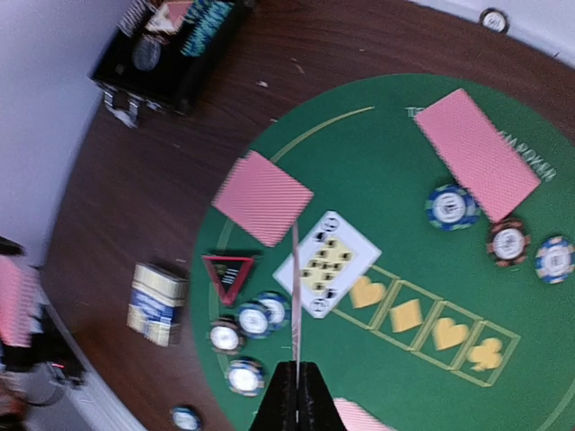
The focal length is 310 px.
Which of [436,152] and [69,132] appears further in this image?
[69,132]

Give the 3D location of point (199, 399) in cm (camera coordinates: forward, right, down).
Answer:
(32.5, -11.6, 23.5)

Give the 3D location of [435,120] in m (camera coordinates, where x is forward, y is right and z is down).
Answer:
(0.268, 0.141, -0.091)

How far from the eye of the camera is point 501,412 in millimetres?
204

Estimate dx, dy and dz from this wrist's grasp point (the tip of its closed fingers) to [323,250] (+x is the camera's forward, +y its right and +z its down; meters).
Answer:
(0.202, 0.029, -0.019)

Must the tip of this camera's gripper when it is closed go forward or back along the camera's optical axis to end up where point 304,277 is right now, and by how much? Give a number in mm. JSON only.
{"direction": "forward", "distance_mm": 205}

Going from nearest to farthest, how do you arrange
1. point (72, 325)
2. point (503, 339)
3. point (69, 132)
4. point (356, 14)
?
point (503, 339)
point (356, 14)
point (72, 325)
point (69, 132)

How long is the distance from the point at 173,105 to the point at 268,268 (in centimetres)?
23.8

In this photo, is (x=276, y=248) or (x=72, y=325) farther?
(x=72, y=325)

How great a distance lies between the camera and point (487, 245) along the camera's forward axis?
0.229 m

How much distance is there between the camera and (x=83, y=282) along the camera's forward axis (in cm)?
43.6

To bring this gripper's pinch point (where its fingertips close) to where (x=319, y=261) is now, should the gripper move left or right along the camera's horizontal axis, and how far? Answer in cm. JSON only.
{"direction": "right", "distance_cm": 2.5}

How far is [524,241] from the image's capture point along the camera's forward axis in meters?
0.215

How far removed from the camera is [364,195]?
28.7 cm

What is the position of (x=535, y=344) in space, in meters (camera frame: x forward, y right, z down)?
(0.206, 0.229, 0.124)

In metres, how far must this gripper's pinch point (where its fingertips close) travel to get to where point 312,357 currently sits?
0.212

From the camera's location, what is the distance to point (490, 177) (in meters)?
0.240

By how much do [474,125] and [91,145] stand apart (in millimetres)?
598

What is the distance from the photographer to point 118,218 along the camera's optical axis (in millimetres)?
414

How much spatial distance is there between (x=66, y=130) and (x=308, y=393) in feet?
2.130

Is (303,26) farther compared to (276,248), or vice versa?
(303,26)

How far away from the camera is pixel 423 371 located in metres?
0.243

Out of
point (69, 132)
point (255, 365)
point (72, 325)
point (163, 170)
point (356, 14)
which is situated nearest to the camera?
point (255, 365)

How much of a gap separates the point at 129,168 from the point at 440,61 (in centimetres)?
44.4

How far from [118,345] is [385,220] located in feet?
1.381

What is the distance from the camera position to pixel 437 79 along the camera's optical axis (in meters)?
0.273

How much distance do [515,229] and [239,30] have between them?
0.420 meters
